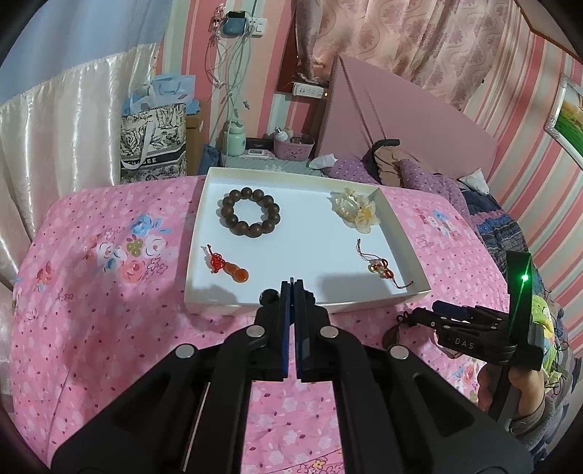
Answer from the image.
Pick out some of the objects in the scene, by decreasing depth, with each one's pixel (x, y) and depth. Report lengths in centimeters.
- pink plastic basket: [289, 151], 104.1 cm
- white power strip: [300, 89], 89.0 cm
- patterned tote bag: [153, 140], 53.2 cm
- cream flower hair tie: [356, 211], 37.7 cm
- white shallow box: [310, 243], 33.2 cm
- red cord charm: [377, 264], 32.8 cm
- brown bead bracelet: [238, 227], 30.4 cm
- red cord charm: [217, 262], 26.4 cm

